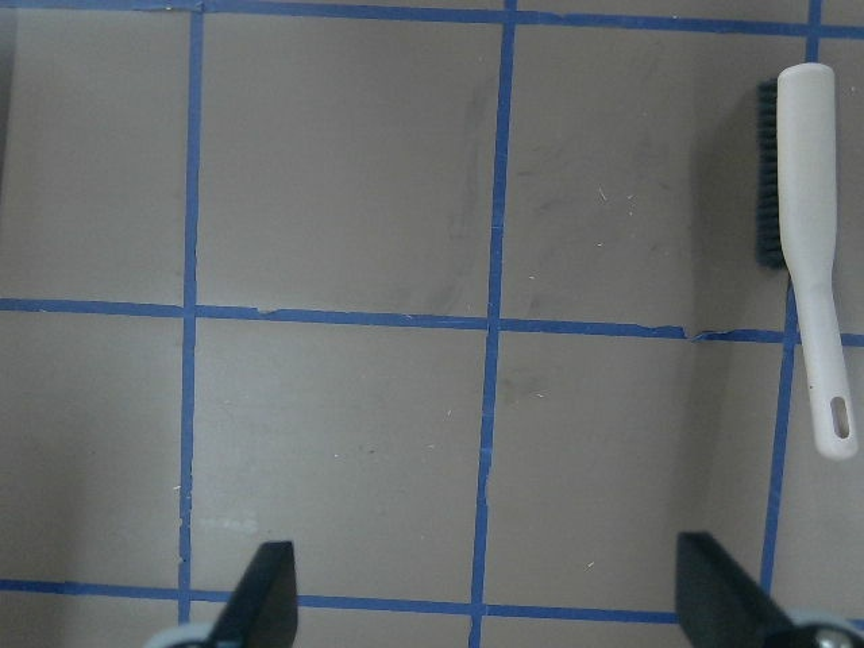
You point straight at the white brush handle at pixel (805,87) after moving 24.5 cm to the right and 19.6 cm up.
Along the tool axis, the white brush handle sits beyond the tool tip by 30.2 cm.
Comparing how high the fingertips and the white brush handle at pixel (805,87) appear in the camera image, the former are lower.
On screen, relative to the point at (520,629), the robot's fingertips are higher.
